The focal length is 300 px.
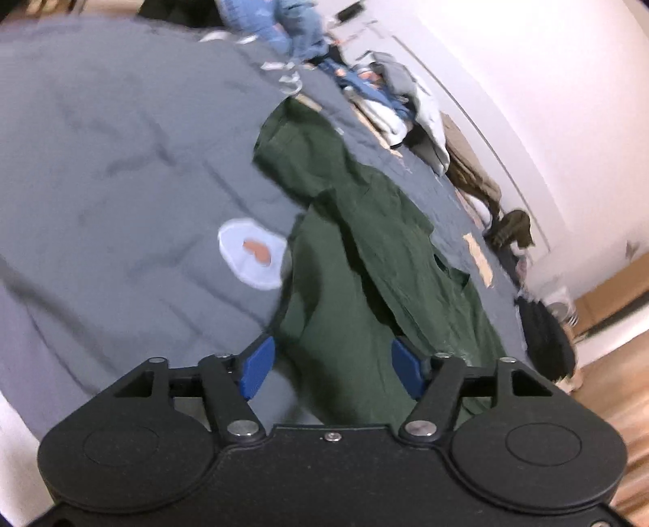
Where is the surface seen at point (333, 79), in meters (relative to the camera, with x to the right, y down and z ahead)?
(0.000, -0.633, 0.881)

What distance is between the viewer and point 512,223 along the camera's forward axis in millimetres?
1386

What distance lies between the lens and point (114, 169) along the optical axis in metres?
0.18

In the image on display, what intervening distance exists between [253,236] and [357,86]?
830 millimetres

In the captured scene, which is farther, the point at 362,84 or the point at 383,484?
the point at 362,84

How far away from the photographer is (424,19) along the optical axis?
135.2 cm

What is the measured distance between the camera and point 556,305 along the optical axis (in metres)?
1.73

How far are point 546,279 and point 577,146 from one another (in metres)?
1.05

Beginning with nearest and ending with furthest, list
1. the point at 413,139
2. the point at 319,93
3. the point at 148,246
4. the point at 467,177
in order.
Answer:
the point at 148,246
the point at 319,93
the point at 413,139
the point at 467,177

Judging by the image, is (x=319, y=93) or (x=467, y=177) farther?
(x=467, y=177)

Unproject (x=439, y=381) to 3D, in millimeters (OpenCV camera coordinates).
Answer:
(31, 33, 82)

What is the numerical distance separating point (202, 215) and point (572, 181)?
224.7 cm

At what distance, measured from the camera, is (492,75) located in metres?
1.40

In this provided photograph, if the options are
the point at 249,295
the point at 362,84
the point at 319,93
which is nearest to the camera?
the point at 249,295

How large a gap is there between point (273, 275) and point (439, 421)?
0.22 m

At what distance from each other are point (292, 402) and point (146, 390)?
147 mm

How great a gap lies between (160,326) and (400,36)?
2020 millimetres

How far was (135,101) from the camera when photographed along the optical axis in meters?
0.22

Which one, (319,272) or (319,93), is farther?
(319,93)

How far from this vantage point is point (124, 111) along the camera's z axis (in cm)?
21.0

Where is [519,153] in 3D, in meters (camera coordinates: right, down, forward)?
(1.173, -0.726, 1.562)

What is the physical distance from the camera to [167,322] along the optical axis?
0.17 m

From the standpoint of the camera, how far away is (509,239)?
1450 millimetres
